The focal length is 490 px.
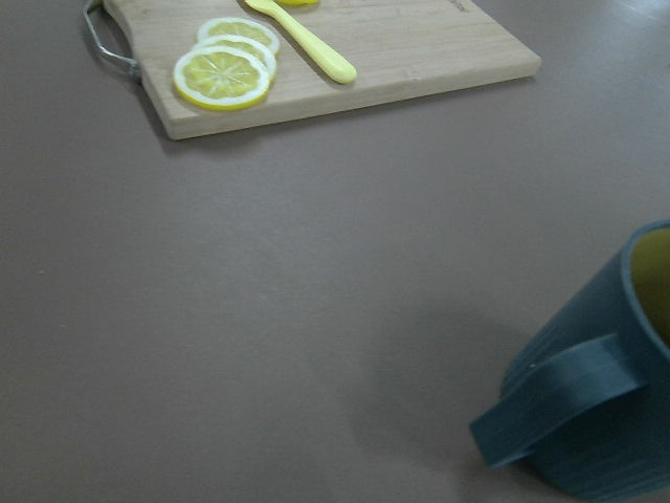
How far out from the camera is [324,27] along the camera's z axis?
38.5 cm

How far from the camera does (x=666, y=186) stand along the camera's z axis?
37.2 cm

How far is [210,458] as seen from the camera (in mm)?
193

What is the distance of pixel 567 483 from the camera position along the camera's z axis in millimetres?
203

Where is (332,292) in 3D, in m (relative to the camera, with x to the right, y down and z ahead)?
(-0.001, 0.020, 0.252)

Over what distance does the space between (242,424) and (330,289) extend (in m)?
0.081

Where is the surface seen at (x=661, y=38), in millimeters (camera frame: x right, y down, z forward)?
(373, -246, 552)

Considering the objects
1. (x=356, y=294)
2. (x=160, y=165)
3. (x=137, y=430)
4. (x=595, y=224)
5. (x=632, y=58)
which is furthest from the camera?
(x=632, y=58)

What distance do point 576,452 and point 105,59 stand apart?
35.9 cm

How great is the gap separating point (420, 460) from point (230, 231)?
14.8cm

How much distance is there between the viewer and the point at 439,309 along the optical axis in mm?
259

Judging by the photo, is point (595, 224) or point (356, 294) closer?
point (356, 294)

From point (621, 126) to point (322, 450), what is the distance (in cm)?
37.8

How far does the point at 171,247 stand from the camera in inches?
9.83

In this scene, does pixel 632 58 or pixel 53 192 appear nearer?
pixel 53 192

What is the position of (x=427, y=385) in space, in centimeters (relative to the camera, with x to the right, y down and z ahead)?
(4.4, 6.2, 23.1)

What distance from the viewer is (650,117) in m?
0.433

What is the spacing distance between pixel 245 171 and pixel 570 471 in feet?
0.739

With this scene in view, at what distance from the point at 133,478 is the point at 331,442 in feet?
0.256

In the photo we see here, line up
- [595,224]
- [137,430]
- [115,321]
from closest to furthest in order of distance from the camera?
[137,430], [115,321], [595,224]

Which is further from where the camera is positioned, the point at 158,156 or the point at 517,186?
the point at 517,186

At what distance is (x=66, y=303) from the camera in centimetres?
22.0

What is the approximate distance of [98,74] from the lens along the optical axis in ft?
1.058
